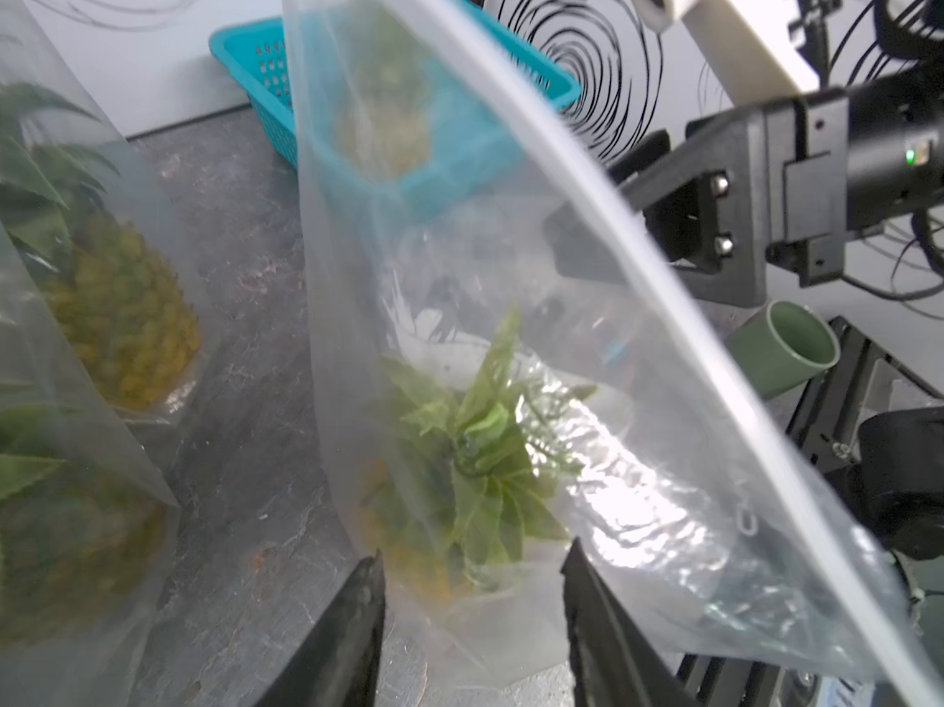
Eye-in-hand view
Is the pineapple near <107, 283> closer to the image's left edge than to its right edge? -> yes
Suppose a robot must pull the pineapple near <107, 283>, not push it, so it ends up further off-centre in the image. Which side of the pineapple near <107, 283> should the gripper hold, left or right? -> left
